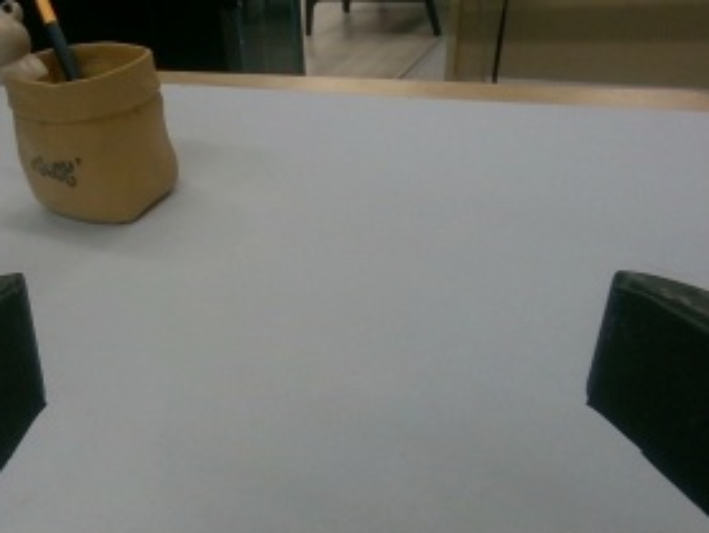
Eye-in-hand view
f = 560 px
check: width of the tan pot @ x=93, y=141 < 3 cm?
No.
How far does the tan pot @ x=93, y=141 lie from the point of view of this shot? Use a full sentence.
The tan pot @ x=93, y=141 lies at roughly 10.7 in from the camera.
